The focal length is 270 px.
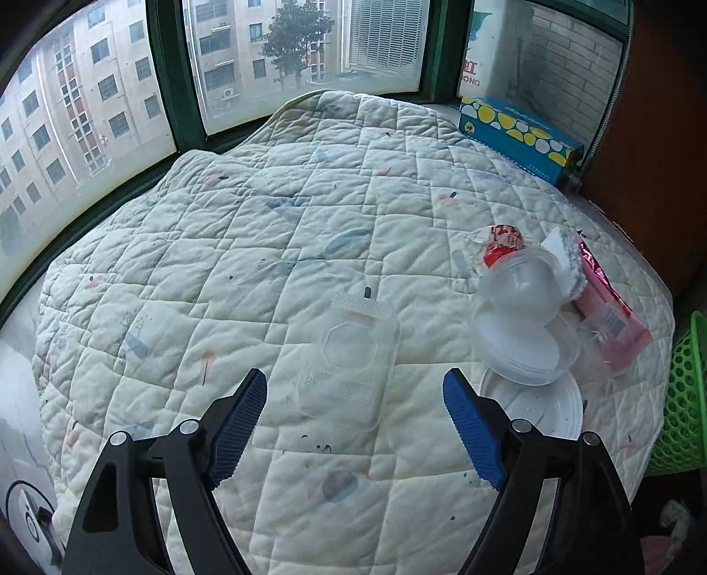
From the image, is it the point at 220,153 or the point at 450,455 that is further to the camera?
the point at 220,153

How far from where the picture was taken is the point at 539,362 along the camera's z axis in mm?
159

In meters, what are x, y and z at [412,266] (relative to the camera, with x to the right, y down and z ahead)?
(0.052, -0.030, 0.234)

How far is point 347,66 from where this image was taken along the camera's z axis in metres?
0.426

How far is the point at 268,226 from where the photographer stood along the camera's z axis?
260 mm

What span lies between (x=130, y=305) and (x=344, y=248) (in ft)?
0.732

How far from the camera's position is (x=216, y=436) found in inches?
2.65

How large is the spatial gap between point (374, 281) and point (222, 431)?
17.4 cm

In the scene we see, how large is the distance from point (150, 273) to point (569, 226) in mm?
529

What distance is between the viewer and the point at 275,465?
144mm

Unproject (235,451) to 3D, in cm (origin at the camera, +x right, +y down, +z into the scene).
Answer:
(-3.9, 5.0, 7.4)

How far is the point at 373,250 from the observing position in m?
0.245

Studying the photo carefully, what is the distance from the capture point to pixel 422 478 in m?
0.141

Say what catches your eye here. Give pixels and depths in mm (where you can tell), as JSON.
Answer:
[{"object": "window", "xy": [89, 111]}, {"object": "white quilt", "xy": [248, 248], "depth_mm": 243}, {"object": "blue tissue box", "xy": [517, 133], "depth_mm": 330}, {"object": "pink snack packet", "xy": [610, 310]}, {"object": "red-and-white wrapper", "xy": [502, 243], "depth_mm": 184}, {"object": "flat clear plastic blister pack", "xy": [349, 363]}]

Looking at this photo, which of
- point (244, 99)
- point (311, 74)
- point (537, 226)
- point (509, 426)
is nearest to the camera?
point (509, 426)

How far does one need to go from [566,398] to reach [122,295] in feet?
1.378

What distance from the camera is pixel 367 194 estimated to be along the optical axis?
0.960 ft

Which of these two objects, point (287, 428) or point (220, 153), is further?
point (220, 153)
